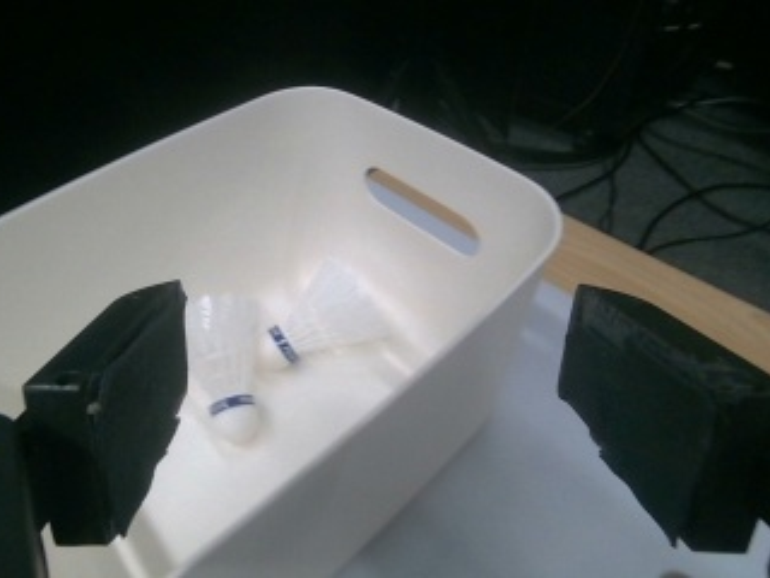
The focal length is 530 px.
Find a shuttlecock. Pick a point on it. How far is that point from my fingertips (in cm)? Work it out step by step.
Where the fingertips would meet: pixel (362, 319), depth: about 11.2 cm
Shuttlecock: pixel (222, 316), depth: about 30.8 cm
Forward = object depth - fingertip depth = 30.8 - 11.2 = 19.6 cm
Right of the fingertips: about -6.7 cm
Down from the fingertips: about 1.0 cm
Straight-line distance = sqrt(forward^2 + right^2 + down^2) = sqrt(19.6^2 + (-6.7)^2 + 1.0^2) = 20.7 cm
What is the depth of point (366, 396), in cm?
31.9
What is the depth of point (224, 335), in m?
0.31
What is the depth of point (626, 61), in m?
1.24
